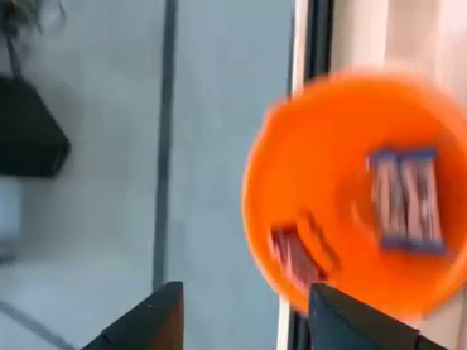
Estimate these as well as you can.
Centering the claw on the round orange plastic basket at column 356, row 111 means moving it 9.9 cm right and 3.3 cm up.
To be level with the round orange plastic basket at column 356, row 111, the gripper must still advance 22.1 cm.
